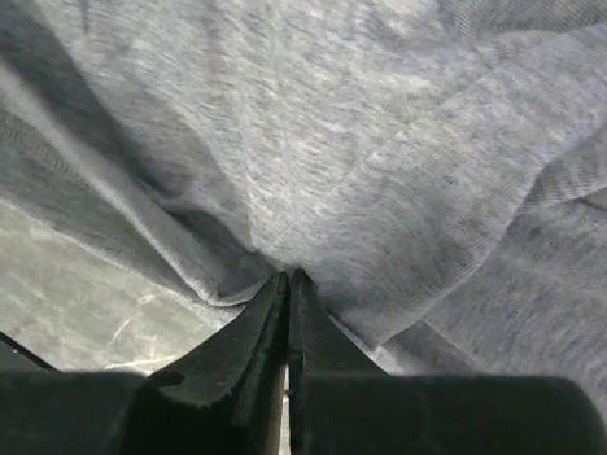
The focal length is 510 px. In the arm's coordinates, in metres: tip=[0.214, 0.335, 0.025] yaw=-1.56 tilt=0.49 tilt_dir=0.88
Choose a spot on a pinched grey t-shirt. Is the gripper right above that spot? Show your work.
Pinched grey t-shirt: pixel (446, 114)
Going straight down, the gripper lands at: (298, 274)
Gap right in the picture: about 0.039 m
Gap up in the picture: about 0.061 m
Picture right, in the arm's axes = (cos(yaw), sin(yaw)) = (cos(-1.56), sin(-1.56)) = (0.011, -1.000)
Picture up, in the arm's axes = (-sin(yaw), cos(yaw)) = (1.000, 0.011)
Move = gap right * picture right + gap up * picture up = 0.039 * (0.011, -1.000) + 0.061 * (1.000, 0.011) = (0.061, -0.038) m
Goal = tip + move = (0.214, 0.335) + (0.061, -0.038) = (0.275, 0.297) m
Length of the move = sqrt(0.061^2 + (-0.038)^2) = 0.072 m
Lined up (within 0.02 m)? 0.072 >= 0.02, so no
